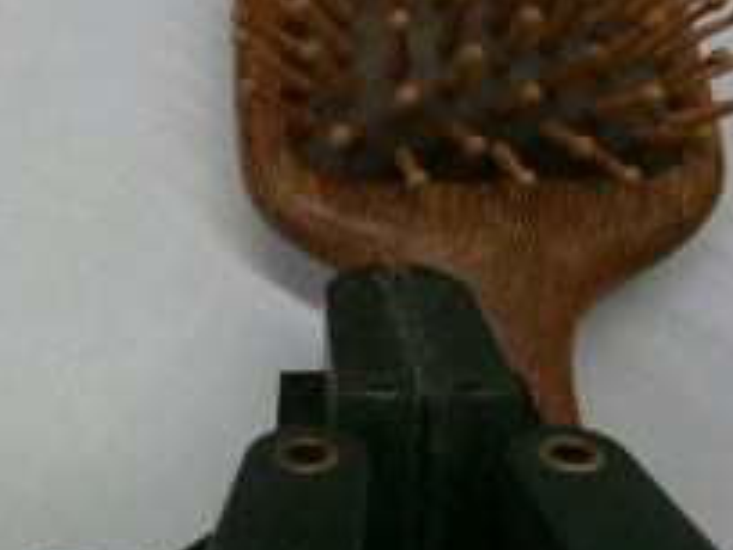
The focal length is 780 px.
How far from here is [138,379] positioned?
12.5 cm

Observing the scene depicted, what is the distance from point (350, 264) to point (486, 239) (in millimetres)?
19

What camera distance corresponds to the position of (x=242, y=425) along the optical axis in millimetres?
123

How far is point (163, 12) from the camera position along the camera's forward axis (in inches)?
6.12

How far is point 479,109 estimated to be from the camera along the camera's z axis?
111 mm

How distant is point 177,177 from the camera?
0.460ft

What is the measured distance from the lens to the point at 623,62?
0.384ft

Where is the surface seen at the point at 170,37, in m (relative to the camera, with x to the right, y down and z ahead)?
(-0.039, -0.047, 0.153)

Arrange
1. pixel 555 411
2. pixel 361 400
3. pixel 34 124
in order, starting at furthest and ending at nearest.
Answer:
pixel 34 124, pixel 555 411, pixel 361 400

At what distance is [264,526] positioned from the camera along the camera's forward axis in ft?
0.20

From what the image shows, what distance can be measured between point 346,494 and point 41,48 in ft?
0.40

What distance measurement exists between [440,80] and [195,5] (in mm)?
71

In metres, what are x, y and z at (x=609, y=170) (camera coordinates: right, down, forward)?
(0.033, -0.014, 0.110)

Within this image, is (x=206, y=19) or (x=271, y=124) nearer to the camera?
(x=271, y=124)

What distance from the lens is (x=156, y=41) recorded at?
152 millimetres

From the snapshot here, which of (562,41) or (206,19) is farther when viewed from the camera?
(206,19)

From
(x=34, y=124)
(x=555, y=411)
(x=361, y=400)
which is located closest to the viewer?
(x=361, y=400)

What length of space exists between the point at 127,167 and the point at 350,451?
89mm

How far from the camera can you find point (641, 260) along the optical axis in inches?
4.34

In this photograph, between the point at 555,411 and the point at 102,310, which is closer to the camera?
the point at 555,411

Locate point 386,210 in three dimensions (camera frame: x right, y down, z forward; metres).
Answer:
(0.003, -0.009, 0.107)

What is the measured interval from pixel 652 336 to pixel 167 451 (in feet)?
0.28
